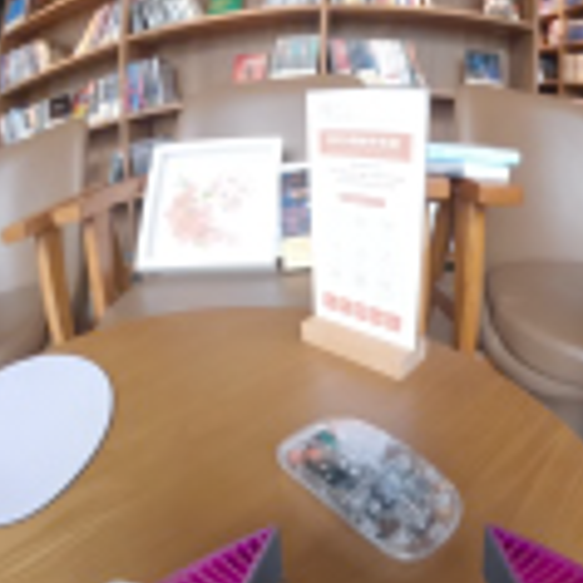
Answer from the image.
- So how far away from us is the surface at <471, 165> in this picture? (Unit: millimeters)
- ~588 millimeters.
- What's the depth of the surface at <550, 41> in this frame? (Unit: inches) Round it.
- ~108 inches.
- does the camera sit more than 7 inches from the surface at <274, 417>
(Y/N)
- Y.
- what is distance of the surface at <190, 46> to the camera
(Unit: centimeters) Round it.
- ~185 centimeters.
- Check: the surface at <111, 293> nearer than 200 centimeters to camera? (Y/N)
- Y.
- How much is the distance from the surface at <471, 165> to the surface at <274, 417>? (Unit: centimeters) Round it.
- ~49 centimeters.
